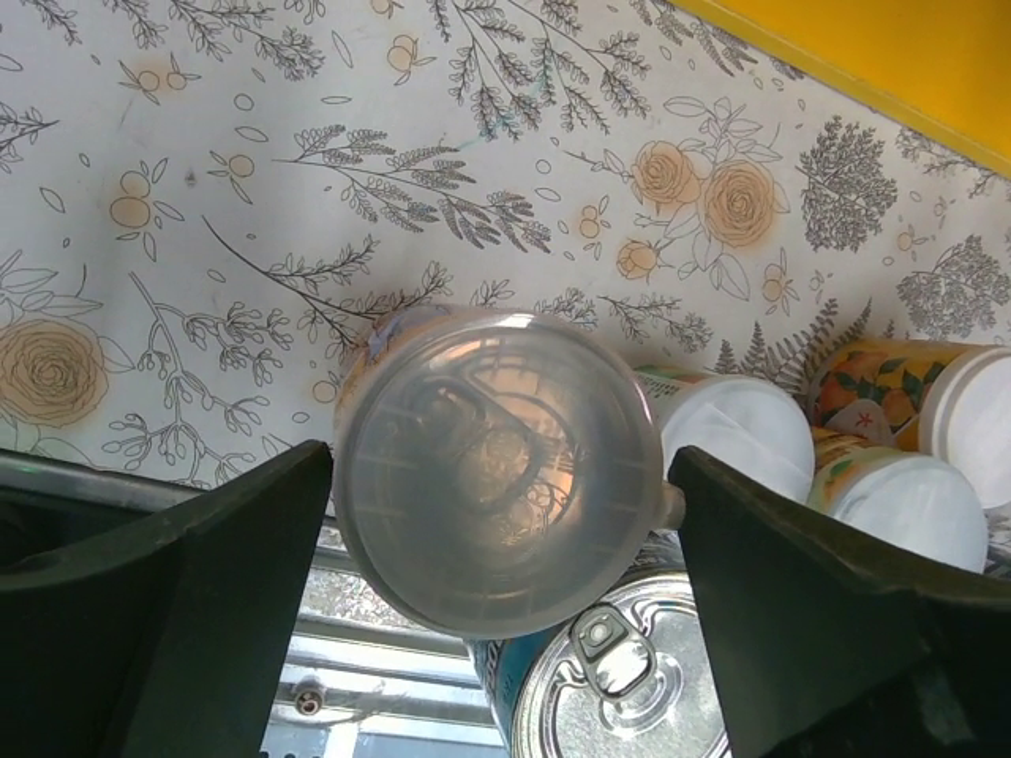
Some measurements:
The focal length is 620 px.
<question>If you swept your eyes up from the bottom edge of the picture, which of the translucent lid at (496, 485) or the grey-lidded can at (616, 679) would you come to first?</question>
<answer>The grey-lidded can.</answer>
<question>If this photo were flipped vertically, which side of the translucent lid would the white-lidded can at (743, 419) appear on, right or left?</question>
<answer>Right.</answer>
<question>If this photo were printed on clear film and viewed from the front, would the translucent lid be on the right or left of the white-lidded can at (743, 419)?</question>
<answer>Left.</answer>
